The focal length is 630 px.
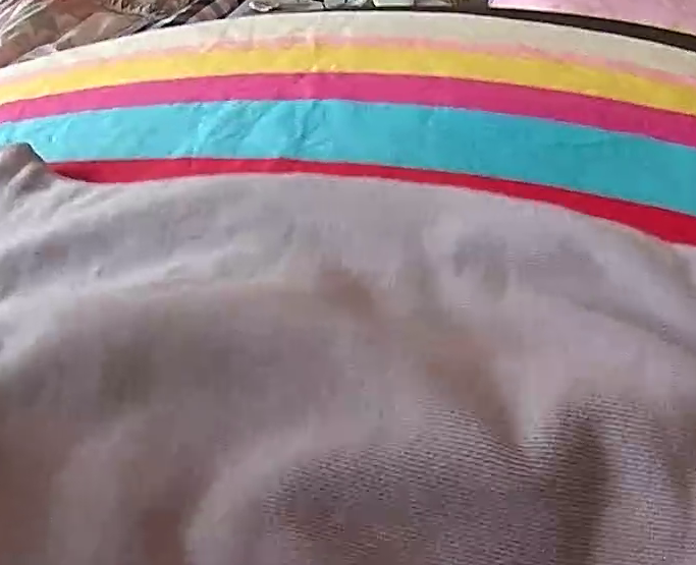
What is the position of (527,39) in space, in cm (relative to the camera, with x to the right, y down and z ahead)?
(12.0, -17.0, 39.4)

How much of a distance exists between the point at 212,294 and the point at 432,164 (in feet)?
0.440

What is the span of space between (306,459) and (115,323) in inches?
3.05

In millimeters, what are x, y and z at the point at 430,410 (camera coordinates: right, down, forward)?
(17, 27, 129)

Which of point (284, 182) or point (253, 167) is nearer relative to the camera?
point (284, 182)

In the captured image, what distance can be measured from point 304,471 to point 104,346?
7.5 cm

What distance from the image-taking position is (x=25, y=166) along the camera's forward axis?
29.1 centimetres

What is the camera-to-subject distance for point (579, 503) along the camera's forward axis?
0.108 m

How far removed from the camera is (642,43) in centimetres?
39.4

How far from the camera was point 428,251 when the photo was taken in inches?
6.91

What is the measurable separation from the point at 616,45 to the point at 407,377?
0.359m

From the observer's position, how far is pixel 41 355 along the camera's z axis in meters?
0.167

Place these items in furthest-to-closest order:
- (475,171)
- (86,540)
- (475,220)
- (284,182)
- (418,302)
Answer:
(475,171) > (284,182) > (475,220) > (418,302) > (86,540)

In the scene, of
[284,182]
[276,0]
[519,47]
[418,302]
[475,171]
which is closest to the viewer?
[418,302]

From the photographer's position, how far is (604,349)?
13.3 centimetres

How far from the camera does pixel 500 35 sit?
0.400 meters

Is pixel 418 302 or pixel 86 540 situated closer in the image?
pixel 86 540

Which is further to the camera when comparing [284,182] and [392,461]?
[284,182]

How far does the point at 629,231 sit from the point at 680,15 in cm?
93.1

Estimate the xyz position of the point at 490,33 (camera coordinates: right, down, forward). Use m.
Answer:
(0.097, -0.176, 0.402)

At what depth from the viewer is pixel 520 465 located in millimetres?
116

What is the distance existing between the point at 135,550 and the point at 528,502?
0.267ft

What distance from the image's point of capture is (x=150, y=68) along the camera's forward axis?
1.400 ft
